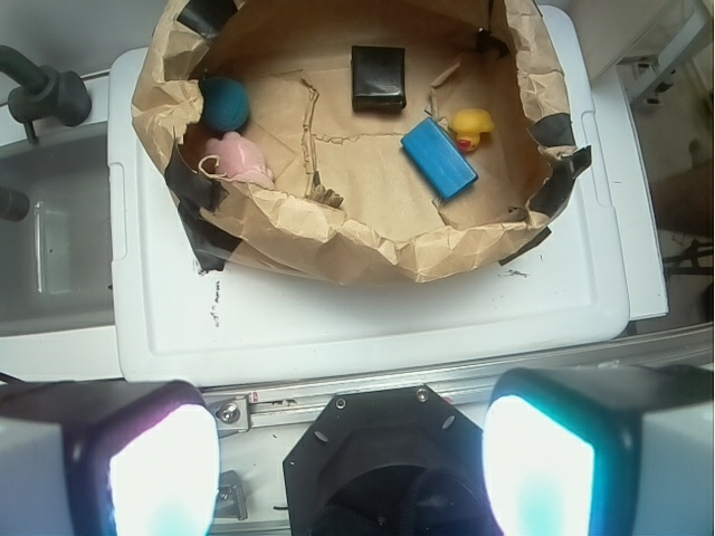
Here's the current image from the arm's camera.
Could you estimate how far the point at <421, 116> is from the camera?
The camera sees the point at <421, 116> at a depth of 30.6 cm.
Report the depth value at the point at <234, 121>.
The point at <234, 121> lies at roughly 29.0 cm from the camera.
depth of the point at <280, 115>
From where the picture was taken, the point at <280, 115> is about 31.0 cm away.
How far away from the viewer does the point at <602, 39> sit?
Relative to the camera, the point at <602, 39> sits at a depth of 26.5 cm.
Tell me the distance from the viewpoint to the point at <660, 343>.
In this image, the depth of the point at <660, 343> is roughly 28.1 cm.
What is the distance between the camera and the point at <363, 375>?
From where the picture was taken, the point at <363, 375> is about 28.6 cm away.
